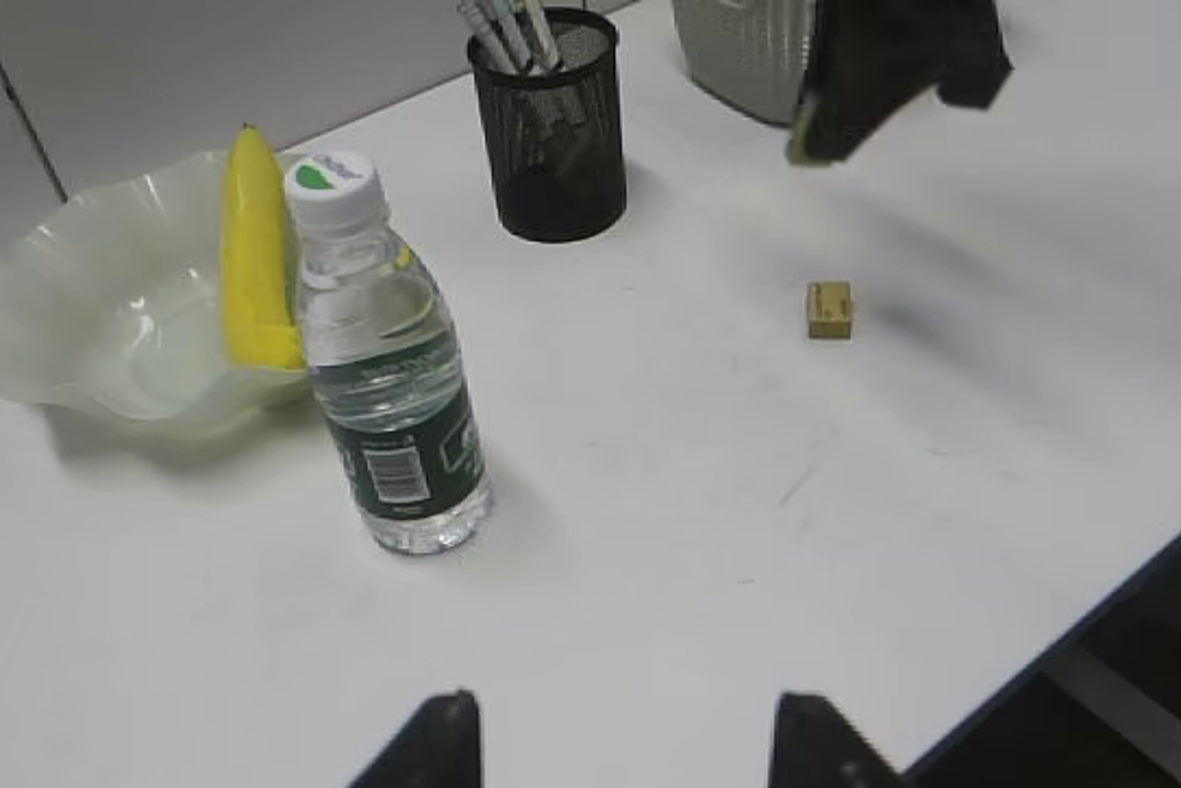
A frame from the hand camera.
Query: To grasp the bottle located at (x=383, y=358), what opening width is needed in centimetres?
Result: About 5.5 cm
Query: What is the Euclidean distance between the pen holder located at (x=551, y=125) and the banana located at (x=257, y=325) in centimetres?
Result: About 18.6 cm
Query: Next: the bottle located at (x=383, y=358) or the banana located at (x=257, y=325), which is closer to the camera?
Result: The bottle
